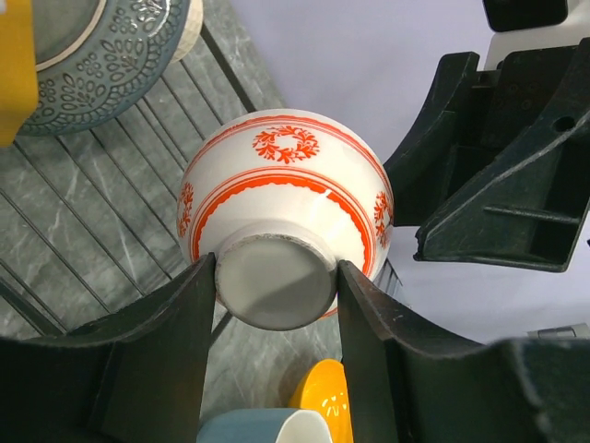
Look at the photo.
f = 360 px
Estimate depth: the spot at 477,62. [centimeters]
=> Depth: 20cm.
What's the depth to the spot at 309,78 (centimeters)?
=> Depth: 64cm.
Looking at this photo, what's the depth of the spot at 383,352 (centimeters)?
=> Looks like 7cm.
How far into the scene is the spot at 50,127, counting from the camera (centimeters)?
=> Looks like 23cm.
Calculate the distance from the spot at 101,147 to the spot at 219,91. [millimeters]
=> About 214mm.
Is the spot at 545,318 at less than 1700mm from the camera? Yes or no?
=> Yes.
